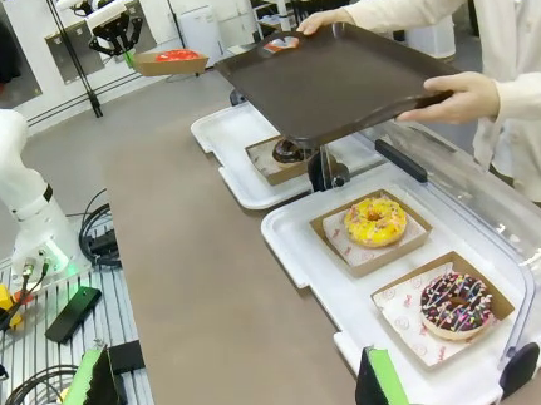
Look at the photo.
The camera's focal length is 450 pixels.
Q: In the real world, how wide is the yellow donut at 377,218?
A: It's about 9.3 cm across.
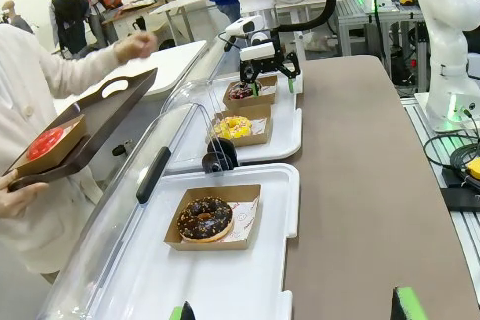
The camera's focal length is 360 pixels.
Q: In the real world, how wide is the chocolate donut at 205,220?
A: It's about 9.2 cm across.
